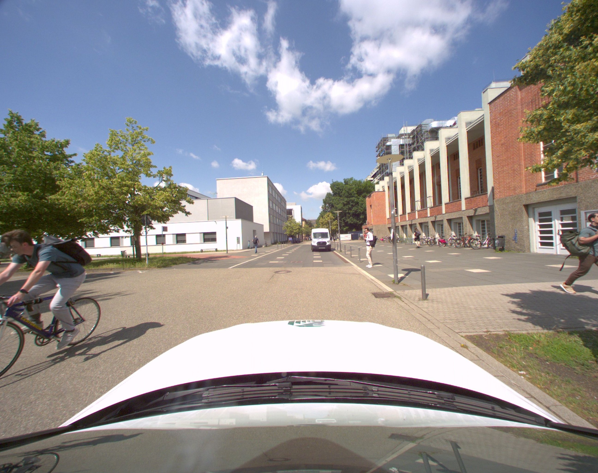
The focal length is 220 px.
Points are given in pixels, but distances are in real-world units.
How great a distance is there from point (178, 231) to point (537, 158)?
37.4 metres

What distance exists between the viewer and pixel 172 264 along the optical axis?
44.6 feet

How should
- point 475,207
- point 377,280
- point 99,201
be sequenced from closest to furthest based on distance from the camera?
point 377,280 < point 99,201 < point 475,207

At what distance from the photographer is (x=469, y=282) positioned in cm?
626

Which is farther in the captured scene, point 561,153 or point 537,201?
point 537,201

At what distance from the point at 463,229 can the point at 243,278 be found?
21465 millimetres

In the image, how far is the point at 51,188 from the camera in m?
14.1

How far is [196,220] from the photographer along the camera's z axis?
1396 inches

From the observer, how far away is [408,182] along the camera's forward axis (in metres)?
31.0

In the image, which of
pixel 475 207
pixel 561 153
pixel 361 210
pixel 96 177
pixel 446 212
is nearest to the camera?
pixel 561 153

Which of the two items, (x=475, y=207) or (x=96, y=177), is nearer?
(x=96, y=177)

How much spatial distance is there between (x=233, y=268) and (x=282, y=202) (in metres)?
67.3

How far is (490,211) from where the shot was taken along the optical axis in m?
16.7

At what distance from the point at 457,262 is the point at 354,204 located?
6025 cm

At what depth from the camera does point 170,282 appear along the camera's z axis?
806cm

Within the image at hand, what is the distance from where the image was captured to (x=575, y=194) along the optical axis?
9.41 m

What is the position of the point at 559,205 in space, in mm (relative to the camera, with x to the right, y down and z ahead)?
(11880, -1364, 10355)

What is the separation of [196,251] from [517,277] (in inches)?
1354

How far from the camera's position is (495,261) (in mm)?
9358

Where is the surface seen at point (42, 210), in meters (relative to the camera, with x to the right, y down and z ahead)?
(-14.83, -1.40, 12.71)

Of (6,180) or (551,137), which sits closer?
(551,137)

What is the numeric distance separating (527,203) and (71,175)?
25432 millimetres

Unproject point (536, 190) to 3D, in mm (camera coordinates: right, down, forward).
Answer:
(11551, -2181, 11058)
